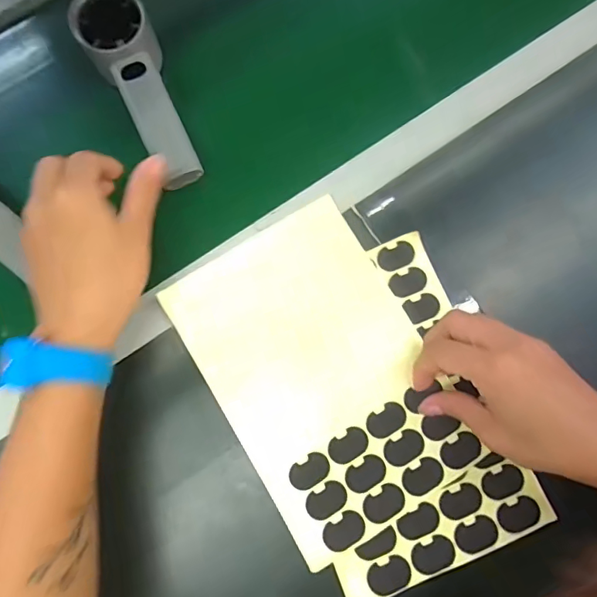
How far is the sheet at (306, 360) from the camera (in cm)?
32.9
